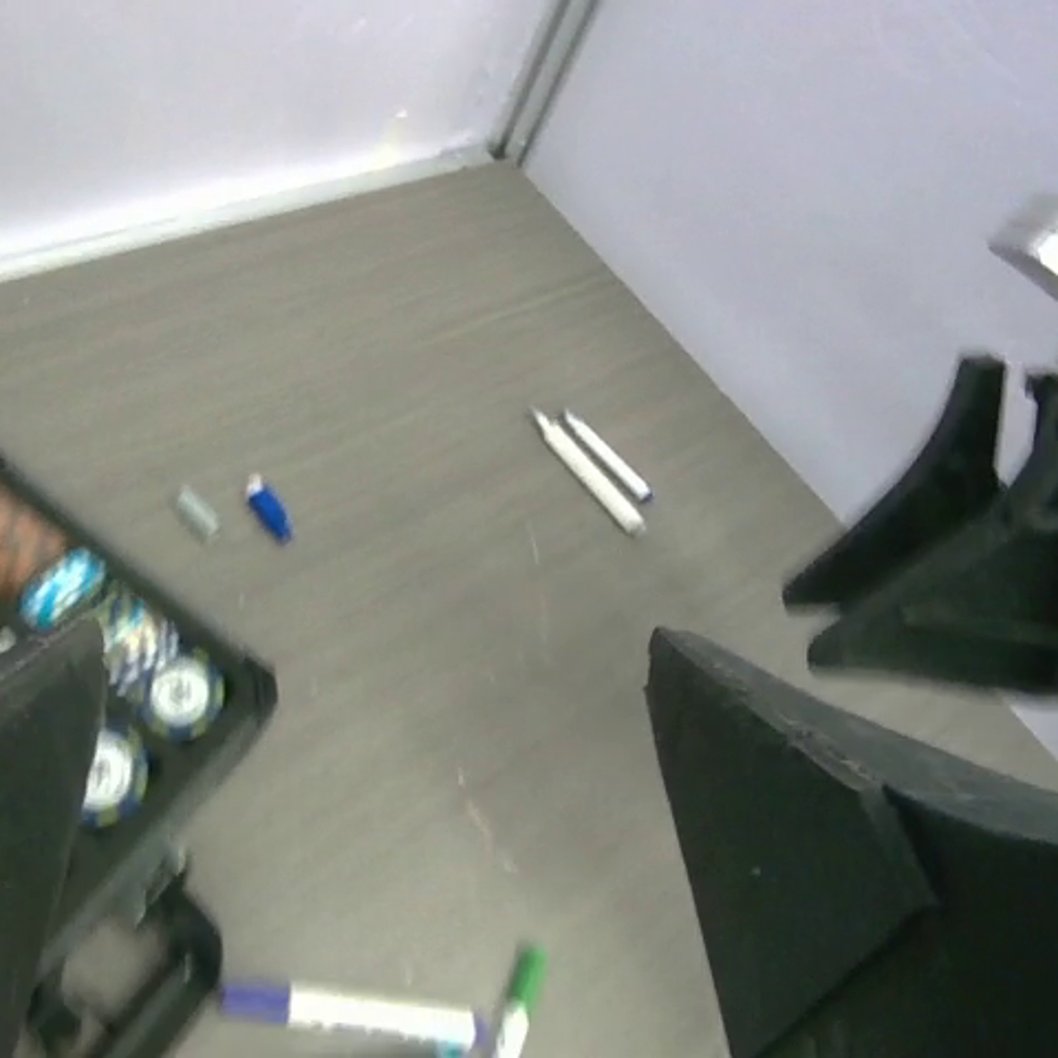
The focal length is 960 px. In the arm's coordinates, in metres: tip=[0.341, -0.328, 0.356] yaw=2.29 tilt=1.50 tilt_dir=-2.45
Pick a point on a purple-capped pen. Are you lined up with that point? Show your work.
Purple-capped pen: at (296, 1003)
Where the gripper would land if lowered straight down: (178, 999)
Gap right in the image ≈ 0.053 m
Gap up in the image ≈ 0.003 m
Image right, in the arm's axes = (cos(yaw), sin(yaw)) = (cos(2.29), sin(2.29)) = (-0.659, 0.752)
Image up, in the arm's axes = (-sin(yaw), cos(yaw)) = (-0.752, -0.659)
Move = gap right * image right + gap up * image up = 0.053 * (-0.659, 0.752) + 0.003 * (-0.752, -0.659) = (-0.037, 0.038) m
New position = tip + move = (0.341, -0.328) + (-0.037, 0.038) = (0.304, -0.290) m
Length of the move = sqrt((-0.037)^2 + 0.038^2) = 0.053 m
Lined up (within 0.02 m)? 0.053 >= 0.02, so no
